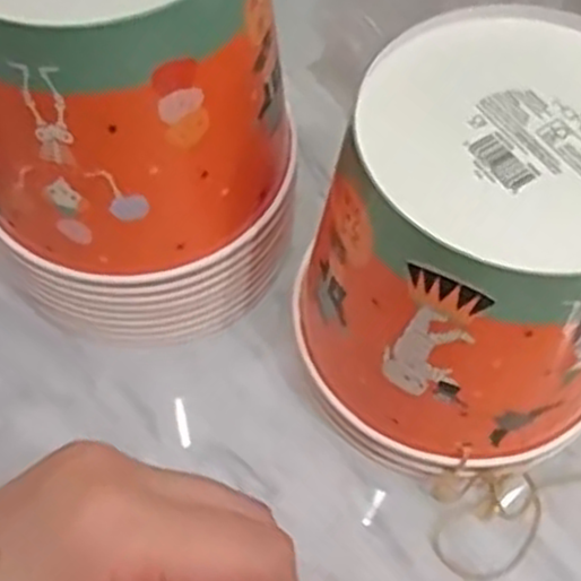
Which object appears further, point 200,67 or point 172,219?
point 172,219

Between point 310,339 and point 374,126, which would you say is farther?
point 310,339

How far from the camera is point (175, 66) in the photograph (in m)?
0.304

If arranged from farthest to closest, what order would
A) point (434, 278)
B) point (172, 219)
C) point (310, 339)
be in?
point (310, 339)
point (172, 219)
point (434, 278)

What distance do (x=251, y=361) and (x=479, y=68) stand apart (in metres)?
0.184

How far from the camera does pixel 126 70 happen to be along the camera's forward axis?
29.6cm

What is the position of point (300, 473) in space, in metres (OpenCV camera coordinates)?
(0.005, 0.090, 0.406)

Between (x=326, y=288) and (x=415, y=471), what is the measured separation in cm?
10.6

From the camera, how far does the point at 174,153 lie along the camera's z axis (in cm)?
33.5

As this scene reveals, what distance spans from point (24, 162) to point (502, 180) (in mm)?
188

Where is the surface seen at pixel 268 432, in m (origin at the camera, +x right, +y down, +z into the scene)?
(-0.011, 0.072, 0.415)

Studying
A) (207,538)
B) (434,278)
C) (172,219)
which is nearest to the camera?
(207,538)

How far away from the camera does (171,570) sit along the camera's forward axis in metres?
0.204

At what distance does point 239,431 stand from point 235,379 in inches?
1.09

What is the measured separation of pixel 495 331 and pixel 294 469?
0.142 meters

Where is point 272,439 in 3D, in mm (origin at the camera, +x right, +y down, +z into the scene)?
(-9, 75, 414)

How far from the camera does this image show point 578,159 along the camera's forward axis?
1.051 feet

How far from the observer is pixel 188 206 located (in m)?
0.361

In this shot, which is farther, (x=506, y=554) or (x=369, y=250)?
(x=506, y=554)

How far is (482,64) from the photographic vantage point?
0.341 meters

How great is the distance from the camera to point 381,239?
0.310 m

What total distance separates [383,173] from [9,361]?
239mm

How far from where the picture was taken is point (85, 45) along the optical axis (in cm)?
28.6
